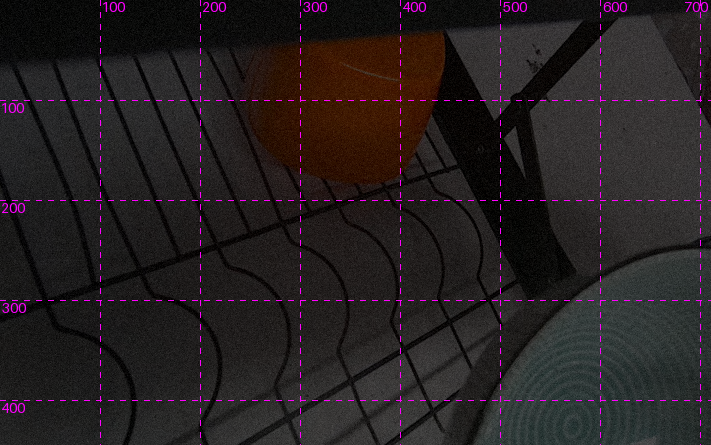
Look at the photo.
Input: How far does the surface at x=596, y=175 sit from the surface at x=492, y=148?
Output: approx. 187 millimetres
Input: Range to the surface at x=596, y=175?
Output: approx. 416 millimetres
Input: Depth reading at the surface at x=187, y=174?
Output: approx. 262 millimetres
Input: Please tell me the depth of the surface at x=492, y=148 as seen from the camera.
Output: approx. 297 millimetres
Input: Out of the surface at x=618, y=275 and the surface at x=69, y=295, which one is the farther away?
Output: the surface at x=69, y=295
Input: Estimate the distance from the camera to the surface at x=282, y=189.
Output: approx. 277 millimetres
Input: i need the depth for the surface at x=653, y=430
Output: approx. 125 millimetres
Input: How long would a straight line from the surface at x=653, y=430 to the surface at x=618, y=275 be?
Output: approx. 72 millimetres
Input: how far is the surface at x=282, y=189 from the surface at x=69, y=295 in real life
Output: approx. 108 millimetres
